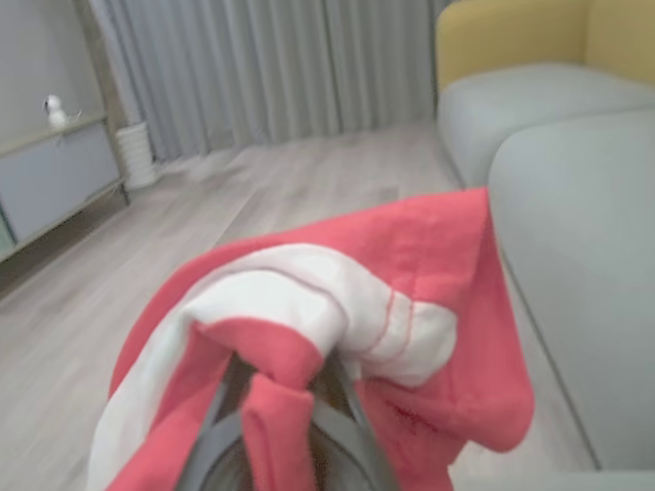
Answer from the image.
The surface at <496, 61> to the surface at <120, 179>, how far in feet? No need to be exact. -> 7 feet
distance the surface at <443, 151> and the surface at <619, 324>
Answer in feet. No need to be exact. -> 7 feet
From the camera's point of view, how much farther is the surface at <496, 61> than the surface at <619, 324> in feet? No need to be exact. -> 6 feet
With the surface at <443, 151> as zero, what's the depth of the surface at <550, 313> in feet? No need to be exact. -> -6 feet
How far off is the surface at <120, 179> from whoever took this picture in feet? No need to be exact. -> 9 feet
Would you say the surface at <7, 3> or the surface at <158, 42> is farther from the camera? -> The surface at <158, 42>
